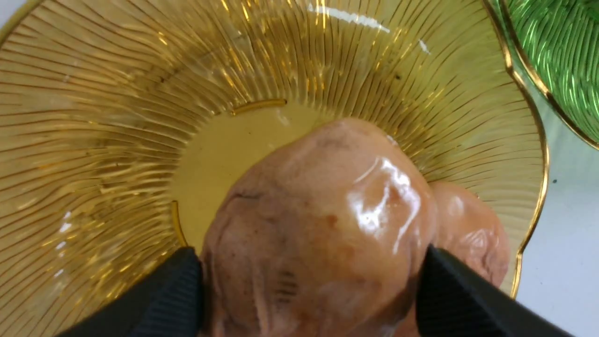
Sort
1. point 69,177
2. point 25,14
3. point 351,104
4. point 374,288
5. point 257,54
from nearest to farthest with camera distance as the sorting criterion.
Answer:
point 374,288 < point 25,14 < point 69,177 < point 257,54 < point 351,104

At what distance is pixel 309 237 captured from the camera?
9.5 cm

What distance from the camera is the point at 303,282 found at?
0.317ft

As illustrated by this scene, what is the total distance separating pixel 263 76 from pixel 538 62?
0.489ft

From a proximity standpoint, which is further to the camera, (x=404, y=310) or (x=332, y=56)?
(x=332, y=56)

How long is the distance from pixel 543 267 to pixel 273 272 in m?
0.24

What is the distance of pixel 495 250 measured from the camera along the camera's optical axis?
0.15 meters

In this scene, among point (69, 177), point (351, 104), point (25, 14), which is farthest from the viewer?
point (351, 104)

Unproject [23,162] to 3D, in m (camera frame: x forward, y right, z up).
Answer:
(0.149, -0.098, 0.004)

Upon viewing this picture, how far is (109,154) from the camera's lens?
175 mm

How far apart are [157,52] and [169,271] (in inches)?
3.96

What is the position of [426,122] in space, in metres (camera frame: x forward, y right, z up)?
(0.219, 0.065, 0.027)

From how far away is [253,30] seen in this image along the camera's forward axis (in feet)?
0.60

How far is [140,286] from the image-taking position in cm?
9.2

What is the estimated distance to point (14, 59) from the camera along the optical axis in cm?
13.7

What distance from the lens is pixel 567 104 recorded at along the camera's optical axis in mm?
234

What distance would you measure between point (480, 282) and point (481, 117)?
5.36 inches

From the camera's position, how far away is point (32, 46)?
0.455 feet

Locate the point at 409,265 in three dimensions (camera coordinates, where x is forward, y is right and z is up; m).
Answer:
(0.104, 0.027, -0.022)

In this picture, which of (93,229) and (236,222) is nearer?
(236,222)

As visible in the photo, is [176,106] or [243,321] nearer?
[243,321]
